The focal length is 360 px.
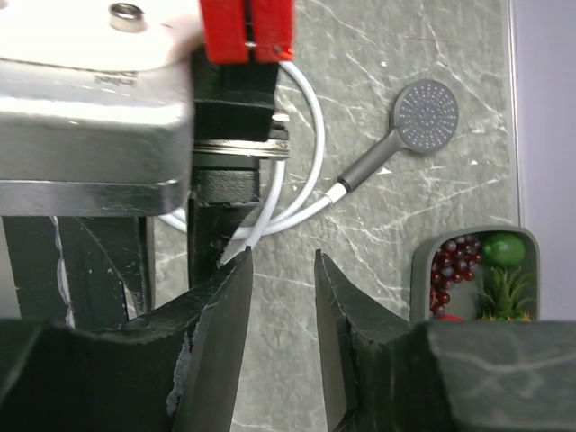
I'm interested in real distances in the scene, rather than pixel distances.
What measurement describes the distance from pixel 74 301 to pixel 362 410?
48.9 centimetres

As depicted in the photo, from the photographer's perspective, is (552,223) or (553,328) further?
(552,223)

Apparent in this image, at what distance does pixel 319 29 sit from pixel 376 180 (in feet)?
0.832

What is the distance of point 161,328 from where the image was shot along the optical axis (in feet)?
0.226

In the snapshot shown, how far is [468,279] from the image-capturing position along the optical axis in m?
0.600

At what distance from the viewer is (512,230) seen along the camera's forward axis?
2.031ft

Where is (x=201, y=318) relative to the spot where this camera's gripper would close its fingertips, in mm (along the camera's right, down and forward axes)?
(-16, 5, -69)

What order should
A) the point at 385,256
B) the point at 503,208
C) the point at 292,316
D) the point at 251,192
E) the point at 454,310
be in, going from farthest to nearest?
the point at 503,208 → the point at 454,310 → the point at 385,256 → the point at 292,316 → the point at 251,192

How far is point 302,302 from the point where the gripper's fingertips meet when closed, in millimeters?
426

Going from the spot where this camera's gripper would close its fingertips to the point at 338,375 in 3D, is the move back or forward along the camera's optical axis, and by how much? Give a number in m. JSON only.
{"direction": "back", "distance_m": 0.072}

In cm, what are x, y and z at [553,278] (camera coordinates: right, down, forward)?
(48.9, 12.2, 66.3)

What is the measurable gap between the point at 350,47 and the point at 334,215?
27.0 centimetres

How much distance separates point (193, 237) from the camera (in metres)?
0.144

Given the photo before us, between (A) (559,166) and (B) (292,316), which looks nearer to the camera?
(B) (292,316)

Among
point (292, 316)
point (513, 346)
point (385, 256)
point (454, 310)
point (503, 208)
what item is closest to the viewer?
point (513, 346)

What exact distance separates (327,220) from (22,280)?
0.414 m

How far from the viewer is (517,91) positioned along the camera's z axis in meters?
0.683

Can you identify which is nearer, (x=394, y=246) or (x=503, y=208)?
(x=394, y=246)

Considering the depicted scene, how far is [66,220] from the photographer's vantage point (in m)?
0.441

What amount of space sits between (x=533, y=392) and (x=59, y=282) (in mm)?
523

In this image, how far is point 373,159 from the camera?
559mm

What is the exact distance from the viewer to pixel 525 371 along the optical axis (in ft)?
0.101

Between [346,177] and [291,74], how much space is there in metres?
0.176

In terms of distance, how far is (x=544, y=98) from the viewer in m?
0.647

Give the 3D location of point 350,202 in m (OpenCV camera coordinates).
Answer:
(0.091, -0.020, 0.576)

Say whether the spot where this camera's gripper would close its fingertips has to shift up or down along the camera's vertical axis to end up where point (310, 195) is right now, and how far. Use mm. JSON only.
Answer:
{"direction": "up", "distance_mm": 47}

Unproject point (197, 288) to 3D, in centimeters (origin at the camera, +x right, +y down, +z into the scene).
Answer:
(-2.8, 2.1, 10.0)
